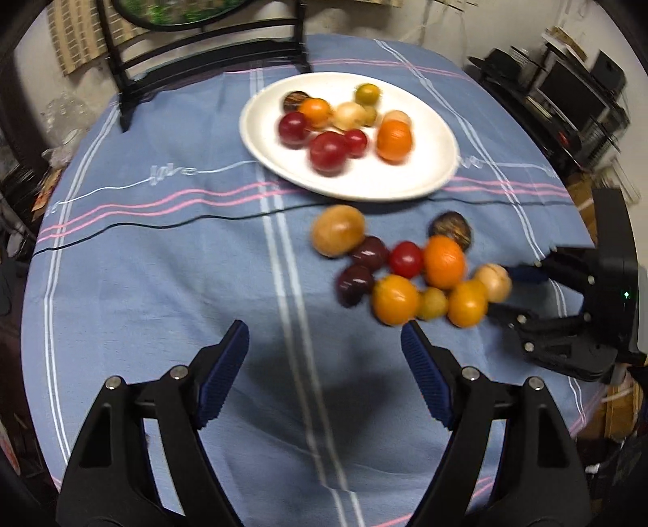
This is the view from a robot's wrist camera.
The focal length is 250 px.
Query: From the camera's point of view, is the spot at pixel (329, 435) more than 0.4 m away? Answer yes or no.
Result: no
Query: Using depth, how far is the spot at pixel (192, 127) from the spot at pixel (360, 99)?
Result: 0.230 m
Query: Report the depth value at the spot at pixel (531, 221).
Result: 0.248 m
Query: Seen from the camera, which is farther off, the spot at pixel (403, 134) or the spot at pixel (332, 337)?
Result: the spot at pixel (403, 134)
Query: Figure out whether the spot at pixel (192, 127) or the spot at pixel (346, 220) is nearer the camera.
Result: the spot at pixel (346, 220)
Query: If I'm looking through this camera, how far away is the spot at pixel (360, 99)?
Result: 0.283 m
Query: What's the straight distance from the spot at pixel (332, 337) over to the spot at pixel (346, 220)?
Result: 0.089 m
Query: What is the direct line distance between the spot at pixel (329, 435) and the spot at pixel (531, 221)?
Result: 0.346 m
